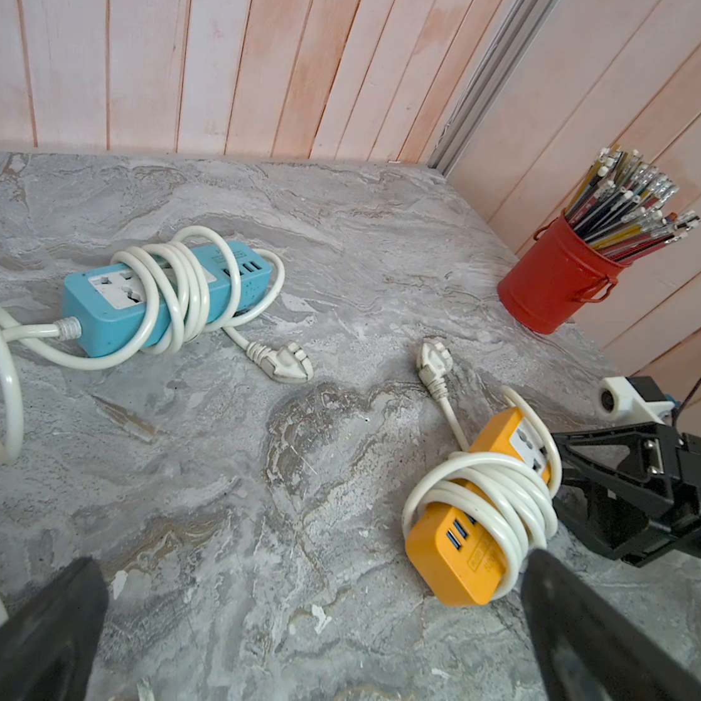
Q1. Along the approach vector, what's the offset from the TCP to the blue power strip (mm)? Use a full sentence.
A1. The axial distance from the jaws to the blue power strip is 181 mm.

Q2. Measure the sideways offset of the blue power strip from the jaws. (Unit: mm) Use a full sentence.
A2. Centering the tool tip on the blue power strip calls for a sideways translation of 129 mm to the left.

